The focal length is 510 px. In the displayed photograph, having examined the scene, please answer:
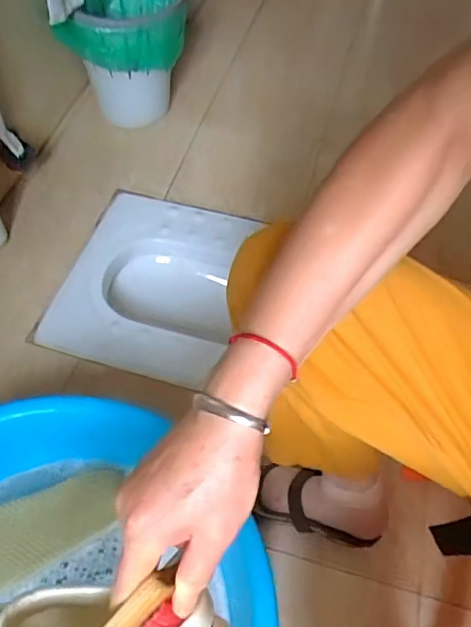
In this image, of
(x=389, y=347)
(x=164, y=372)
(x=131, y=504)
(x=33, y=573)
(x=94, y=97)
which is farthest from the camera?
(x=94, y=97)

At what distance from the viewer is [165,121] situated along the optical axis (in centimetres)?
123.9

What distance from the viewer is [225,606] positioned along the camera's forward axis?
0.514m

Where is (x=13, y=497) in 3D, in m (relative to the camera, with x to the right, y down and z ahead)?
(-0.307, 0.254, 0.694)

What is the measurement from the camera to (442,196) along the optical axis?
0.311m

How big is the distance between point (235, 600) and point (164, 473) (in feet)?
1.063

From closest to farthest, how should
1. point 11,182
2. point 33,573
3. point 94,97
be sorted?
point 33,573 < point 11,182 < point 94,97

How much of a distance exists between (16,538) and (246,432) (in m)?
0.513

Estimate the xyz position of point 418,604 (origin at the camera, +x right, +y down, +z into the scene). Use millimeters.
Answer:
(249, 397, 689)

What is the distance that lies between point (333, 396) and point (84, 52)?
2.955ft

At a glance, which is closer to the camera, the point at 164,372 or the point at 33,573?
the point at 33,573

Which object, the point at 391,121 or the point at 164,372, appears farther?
the point at 164,372

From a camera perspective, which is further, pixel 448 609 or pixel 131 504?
pixel 448 609

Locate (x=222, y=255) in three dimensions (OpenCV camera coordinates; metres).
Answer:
(-0.026, -0.116, 1.044)

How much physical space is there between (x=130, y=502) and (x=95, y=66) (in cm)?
101.5

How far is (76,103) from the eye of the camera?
115.4cm

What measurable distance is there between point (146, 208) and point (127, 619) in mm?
906

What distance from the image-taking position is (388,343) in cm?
43.4

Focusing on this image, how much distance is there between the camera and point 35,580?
0.616 metres

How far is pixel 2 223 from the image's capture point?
3.271 feet

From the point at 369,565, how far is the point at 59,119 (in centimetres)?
111.3

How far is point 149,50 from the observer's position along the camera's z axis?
1.029 metres

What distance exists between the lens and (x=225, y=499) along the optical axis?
271 millimetres
